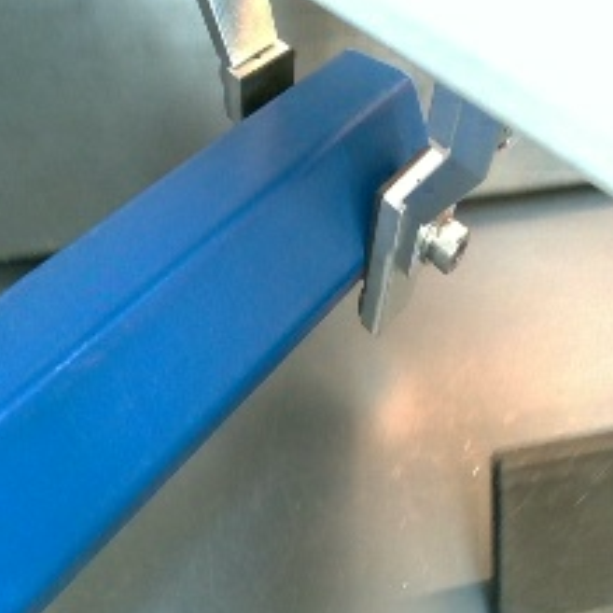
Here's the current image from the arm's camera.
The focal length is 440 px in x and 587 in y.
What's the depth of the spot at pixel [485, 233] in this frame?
23.3 cm
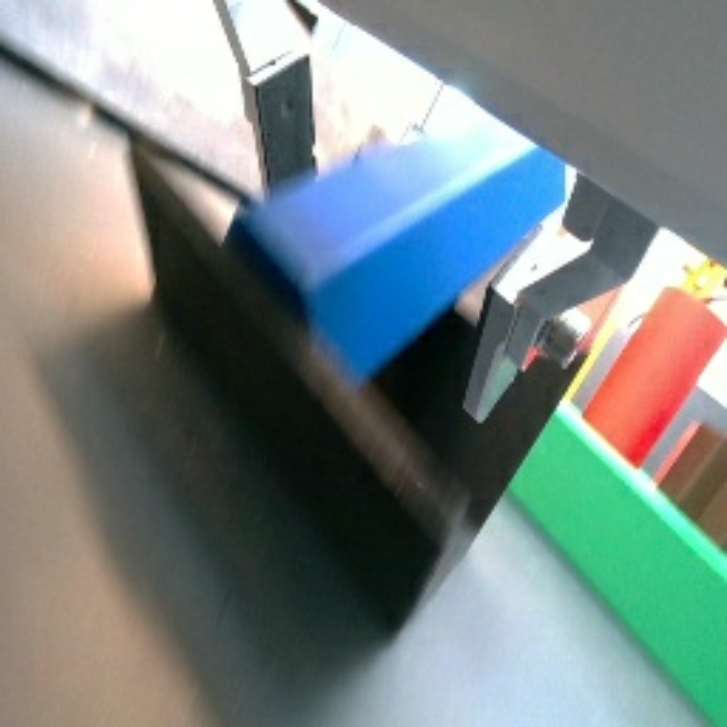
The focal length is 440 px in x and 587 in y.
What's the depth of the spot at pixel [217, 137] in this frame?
36.5 cm
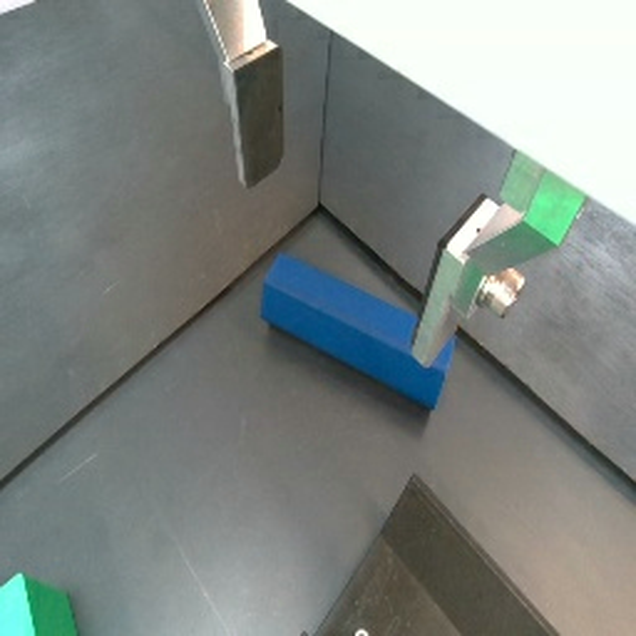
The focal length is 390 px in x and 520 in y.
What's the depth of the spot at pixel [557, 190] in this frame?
8.6 cm
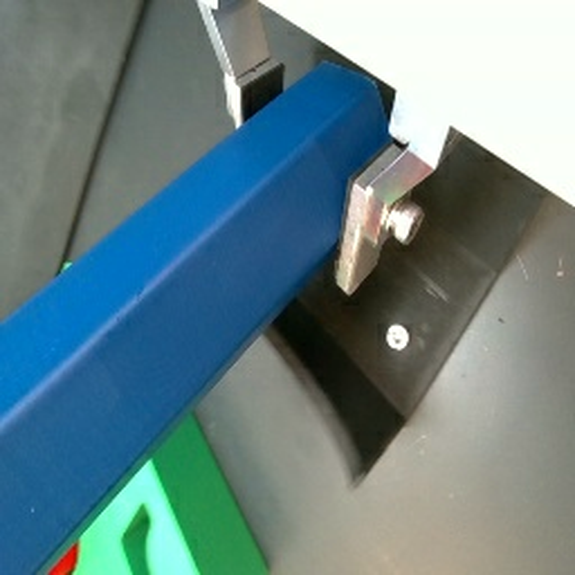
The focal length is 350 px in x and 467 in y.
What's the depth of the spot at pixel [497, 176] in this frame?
16.3 cm
